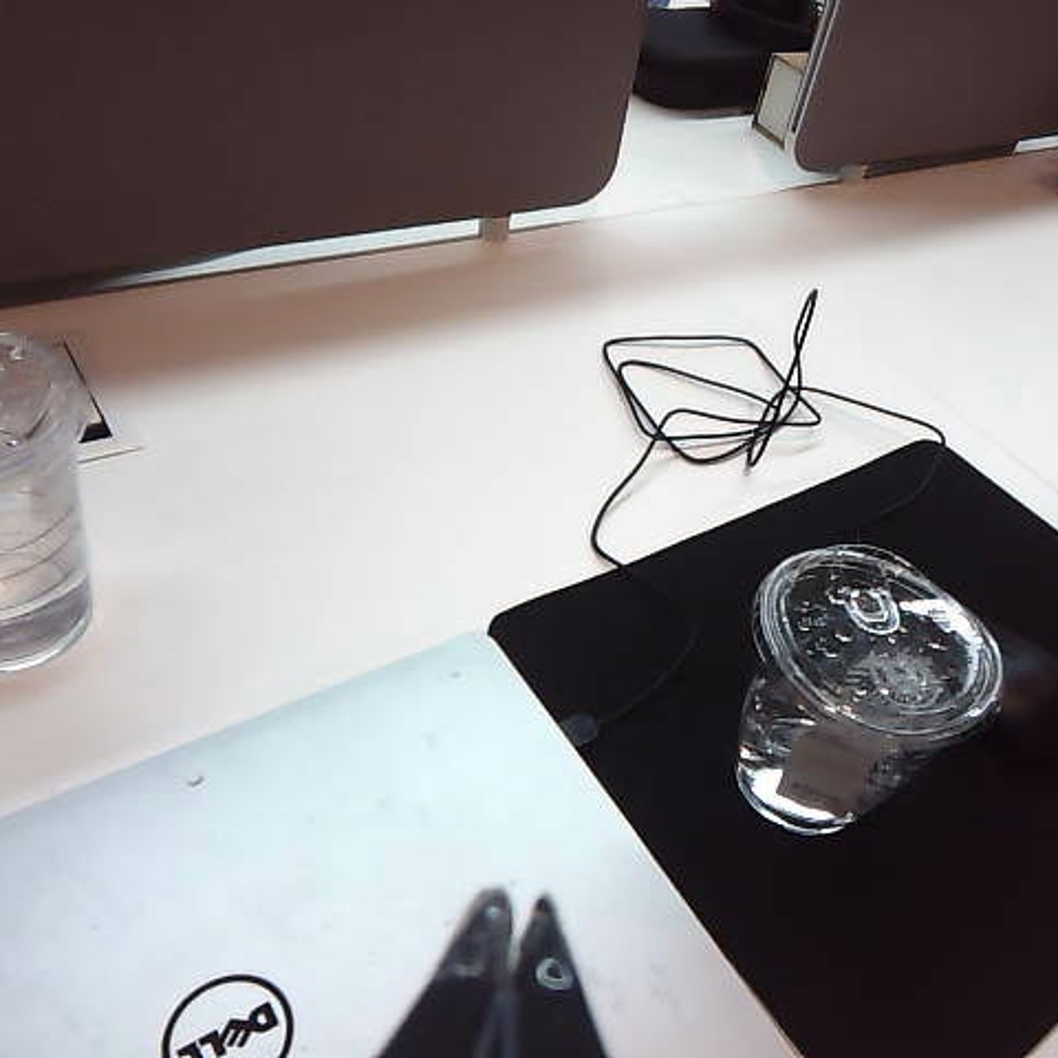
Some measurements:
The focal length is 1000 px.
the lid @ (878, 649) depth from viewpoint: 15 in
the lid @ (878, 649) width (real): 4 in
